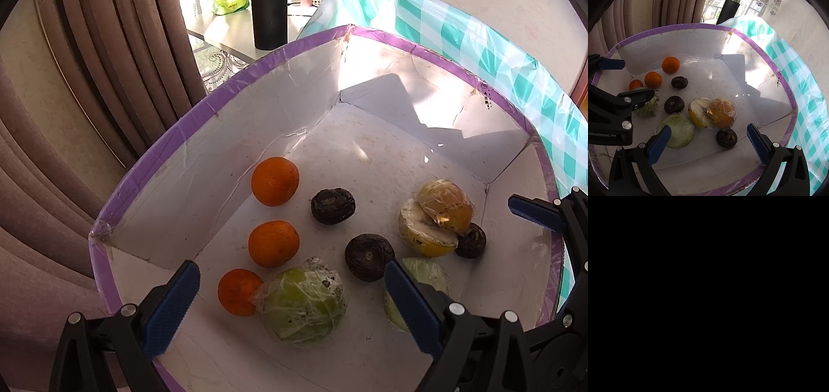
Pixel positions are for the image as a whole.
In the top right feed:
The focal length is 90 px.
**Question:** what is distance of the point at (650, 98) to the camera
**Answer:** 10.1 cm

**Question:** Of the two, the point at (676, 155) and the point at (731, 43), which is closest to the camera?
**Answer:** The point at (676, 155)

**Question:** What is the depth separation between the point at (676, 26) and the point at (692, 80), the farther of the two?
**Answer:** 7.7 cm

**Question:** Could you estimate how far the point at (702, 144) is from the camera?
**Answer:** 16.1 cm

**Question:** What distance separates the point at (676, 155) from the point at (702, 144)?
**Answer:** 5.5 cm

**Question:** how far apart the point at (650, 98) and the point at (652, 45)
**Answer:** 14.4 cm

